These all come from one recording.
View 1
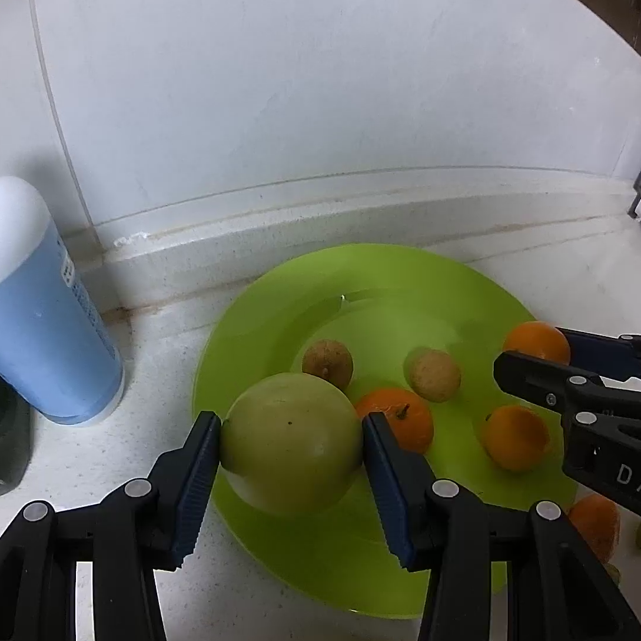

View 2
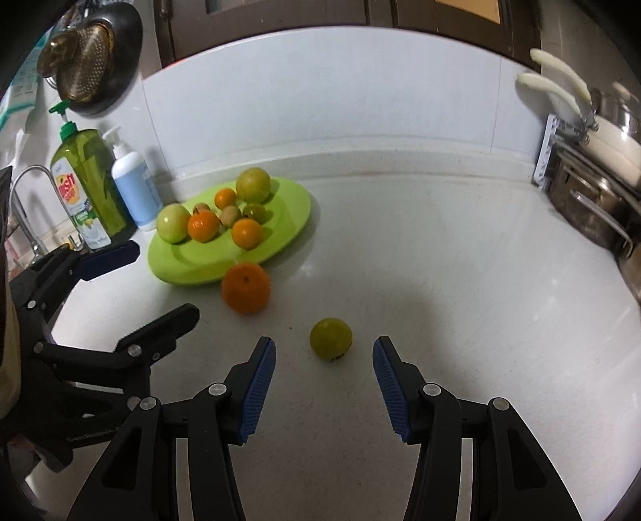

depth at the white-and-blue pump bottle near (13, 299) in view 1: 9.7cm
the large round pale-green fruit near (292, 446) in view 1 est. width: 4.2cm
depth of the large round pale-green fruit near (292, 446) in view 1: 9.3cm
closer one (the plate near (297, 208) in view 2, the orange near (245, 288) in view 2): the orange
